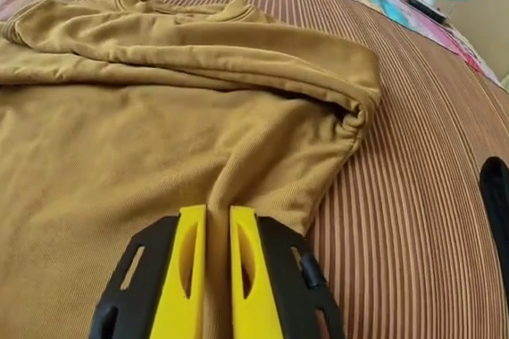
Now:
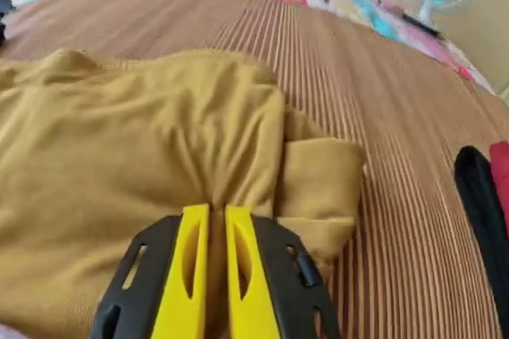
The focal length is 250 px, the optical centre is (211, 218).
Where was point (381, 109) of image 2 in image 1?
[409, 108]
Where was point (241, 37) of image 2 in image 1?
[256, 19]
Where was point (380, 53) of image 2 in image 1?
[397, 41]
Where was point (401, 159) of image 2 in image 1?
[433, 166]
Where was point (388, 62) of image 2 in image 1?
[406, 52]
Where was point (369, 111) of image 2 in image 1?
[399, 111]
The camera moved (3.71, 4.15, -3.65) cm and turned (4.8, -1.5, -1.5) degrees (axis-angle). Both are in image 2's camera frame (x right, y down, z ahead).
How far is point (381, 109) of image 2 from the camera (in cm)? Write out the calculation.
Same point in image 1: (409, 108)
Lens distortion: too large to triangulate
Estimated depth ~ 33.0 cm
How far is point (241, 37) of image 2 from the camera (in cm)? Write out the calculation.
Same point in image 1: (256, 19)
Lens distortion: too large to triangulate
Estimated depth ~ 40.7 cm
